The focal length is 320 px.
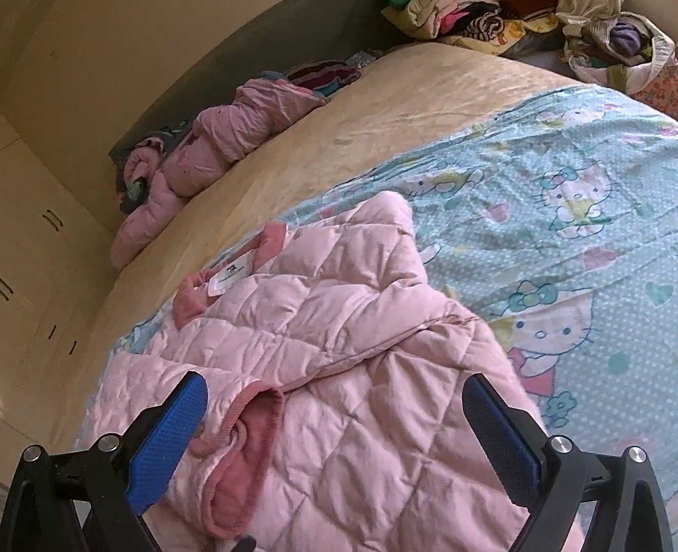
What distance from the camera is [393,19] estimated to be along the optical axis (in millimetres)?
1267

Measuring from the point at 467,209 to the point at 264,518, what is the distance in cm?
36.3

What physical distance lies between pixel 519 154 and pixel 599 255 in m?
0.197

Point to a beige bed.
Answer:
(389, 119)

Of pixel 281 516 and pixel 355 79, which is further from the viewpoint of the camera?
pixel 355 79

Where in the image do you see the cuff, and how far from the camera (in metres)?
(244,470), 0.209 metres

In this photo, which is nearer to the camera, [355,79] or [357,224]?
[357,224]

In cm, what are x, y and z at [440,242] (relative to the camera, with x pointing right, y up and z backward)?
(10.8, 3.6, -32.5)

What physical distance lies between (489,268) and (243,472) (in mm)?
275

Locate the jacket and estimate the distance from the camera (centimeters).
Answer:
(363,414), 21.3 centimeters

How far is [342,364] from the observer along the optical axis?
0.790 feet

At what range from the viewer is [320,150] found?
755 millimetres

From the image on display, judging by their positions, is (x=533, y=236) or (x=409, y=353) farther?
(x=533, y=236)

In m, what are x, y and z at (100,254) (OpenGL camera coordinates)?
(-2.103, 0.211, -2.222)

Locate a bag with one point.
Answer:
(621, 47)

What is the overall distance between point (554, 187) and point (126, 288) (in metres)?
1.409

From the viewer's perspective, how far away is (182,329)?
1.347ft

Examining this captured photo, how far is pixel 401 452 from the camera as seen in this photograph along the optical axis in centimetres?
17.4

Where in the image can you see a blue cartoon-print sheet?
(621, 259)

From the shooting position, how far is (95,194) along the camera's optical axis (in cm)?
211.5

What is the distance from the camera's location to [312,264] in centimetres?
33.7

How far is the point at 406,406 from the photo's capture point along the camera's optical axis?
0.636 ft
